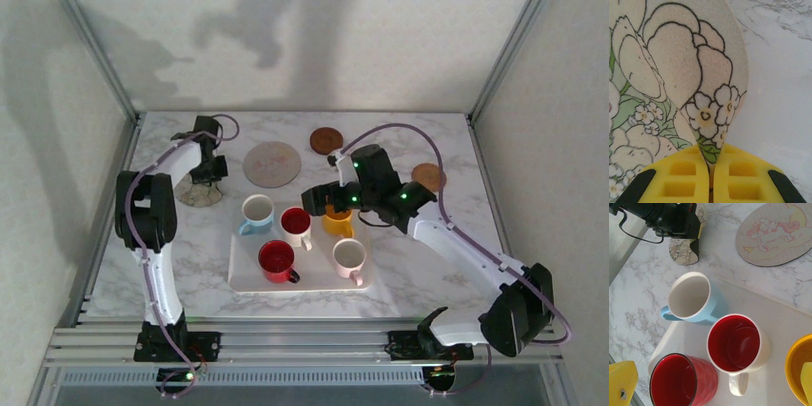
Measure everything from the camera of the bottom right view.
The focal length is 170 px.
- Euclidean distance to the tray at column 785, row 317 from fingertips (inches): 9.2
